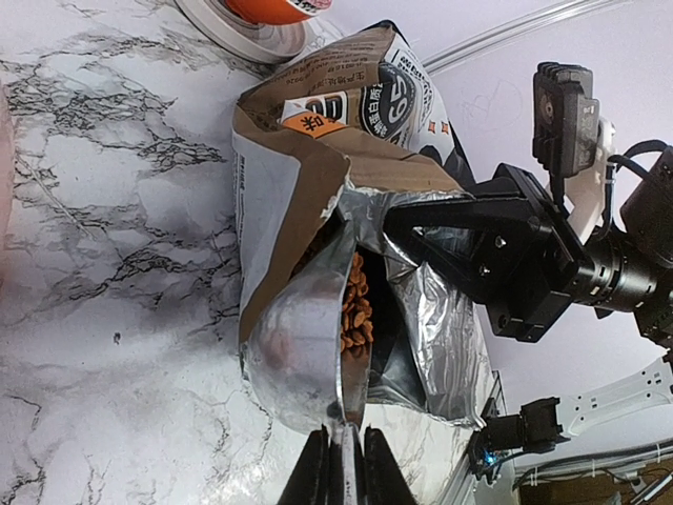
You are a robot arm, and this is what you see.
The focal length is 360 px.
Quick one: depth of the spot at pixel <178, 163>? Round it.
The camera sees the spot at pixel <178, 163> at a depth of 20 centimeters.
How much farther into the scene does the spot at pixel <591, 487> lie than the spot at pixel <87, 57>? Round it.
Behind the spot at pixel <87, 57>, at a greater camera distance, sits the spot at pixel <591, 487>, by 42 centimeters.
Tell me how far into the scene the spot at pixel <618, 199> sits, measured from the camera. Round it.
From where the picture was taken, the spot at pixel <618, 199> is about 58 centimeters away.
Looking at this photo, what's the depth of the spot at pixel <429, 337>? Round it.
The estimated depth of the spot at pixel <429, 337> from the camera is 19 centimeters.
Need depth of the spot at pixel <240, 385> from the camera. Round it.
Seen from the camera, the spot at pixel <240, 385> lies at a depth of 19 centimeters.
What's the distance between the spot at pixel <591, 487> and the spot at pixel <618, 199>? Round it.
The spot at pixel <591, 487> and the spot at pixel <618, 199> sit about 66 centimeters from each other.
